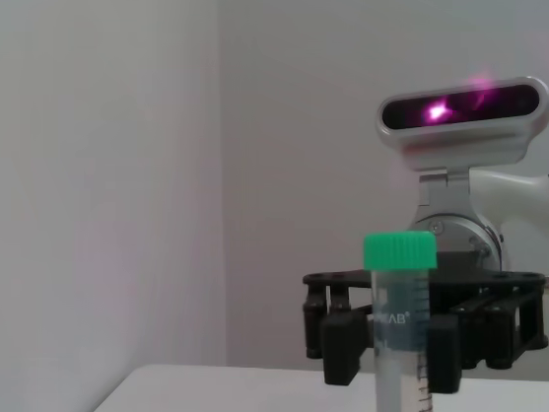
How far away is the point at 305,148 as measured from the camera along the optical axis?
3.056ft

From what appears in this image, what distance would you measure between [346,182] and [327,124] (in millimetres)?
93

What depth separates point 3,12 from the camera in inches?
19.71

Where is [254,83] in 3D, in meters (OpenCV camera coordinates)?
(-0.031, -0.192, 0.938)

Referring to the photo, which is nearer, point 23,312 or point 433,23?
point 23,312

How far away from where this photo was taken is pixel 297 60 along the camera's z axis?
918mm

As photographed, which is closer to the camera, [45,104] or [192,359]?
[45,104]

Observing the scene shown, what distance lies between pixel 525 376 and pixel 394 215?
290 mm

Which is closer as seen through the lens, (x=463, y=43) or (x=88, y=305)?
(x=88, y=305)

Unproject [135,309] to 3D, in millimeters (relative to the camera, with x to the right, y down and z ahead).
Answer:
(-166, 125, 715)

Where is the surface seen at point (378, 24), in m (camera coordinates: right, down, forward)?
(0.151, -0.264, 0.883)

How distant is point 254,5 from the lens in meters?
0.925

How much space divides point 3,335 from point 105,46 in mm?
324

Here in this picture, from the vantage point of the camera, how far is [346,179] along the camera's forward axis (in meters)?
0.922

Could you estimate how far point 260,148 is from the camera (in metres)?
0.948

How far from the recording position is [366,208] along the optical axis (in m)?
0.919

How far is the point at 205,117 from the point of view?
0.927 meters

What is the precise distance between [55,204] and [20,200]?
0.164 feet

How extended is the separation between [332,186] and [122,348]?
40.7 cm

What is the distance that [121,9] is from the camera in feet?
2.253

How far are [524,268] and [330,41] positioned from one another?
428mm
